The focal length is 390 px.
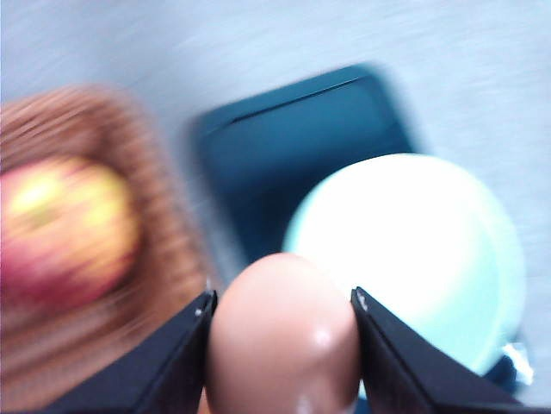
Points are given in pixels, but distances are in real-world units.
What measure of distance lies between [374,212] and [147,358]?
0.214m

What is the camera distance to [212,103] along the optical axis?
11.52 inches

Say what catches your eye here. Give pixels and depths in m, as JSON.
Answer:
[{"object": "bowl", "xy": [415, 260], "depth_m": 0.281}, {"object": "egg", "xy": [283, 336], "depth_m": 0.094}]

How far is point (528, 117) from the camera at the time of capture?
0.347 metres

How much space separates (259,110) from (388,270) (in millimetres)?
150

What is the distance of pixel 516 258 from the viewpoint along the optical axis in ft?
1.020

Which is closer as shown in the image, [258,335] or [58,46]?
[258,335]

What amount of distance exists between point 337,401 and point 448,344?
175 millimetres

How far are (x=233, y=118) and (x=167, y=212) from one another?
108 mm

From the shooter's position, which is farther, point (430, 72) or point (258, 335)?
point (430, 72)

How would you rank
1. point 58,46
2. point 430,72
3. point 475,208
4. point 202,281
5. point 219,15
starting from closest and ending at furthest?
1. point 202,281
2. point 475,208
3. point 58,46
4. point 219,15
5. point 430,72

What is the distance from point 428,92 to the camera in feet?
1.094

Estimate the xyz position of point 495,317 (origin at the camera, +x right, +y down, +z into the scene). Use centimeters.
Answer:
(12.4, 6.6, 23.5)

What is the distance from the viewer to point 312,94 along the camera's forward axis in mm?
306

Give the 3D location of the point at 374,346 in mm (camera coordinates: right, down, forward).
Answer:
(22, 35, 98)

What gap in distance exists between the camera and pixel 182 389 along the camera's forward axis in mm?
92

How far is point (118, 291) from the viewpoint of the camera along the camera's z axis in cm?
23.8

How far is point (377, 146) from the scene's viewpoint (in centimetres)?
30.9
